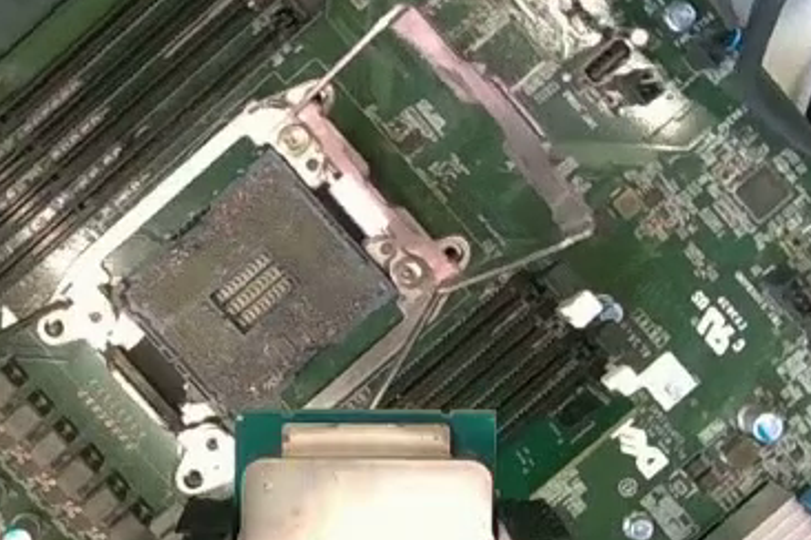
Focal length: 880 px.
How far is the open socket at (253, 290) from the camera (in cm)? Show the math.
Physical span ~ 6.2 cm
Edge pixels: (159, 184), (312, 357)
Span in pixels = sqrt((312 - 159)**2 + (357 - 184)**2) = 231 px
Depth = focal length * physical span / span in pixels = 880 * 6.2 / 231 = 23.6 cm
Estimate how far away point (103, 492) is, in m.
0.235
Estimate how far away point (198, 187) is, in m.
0.236
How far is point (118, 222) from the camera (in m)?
0.237
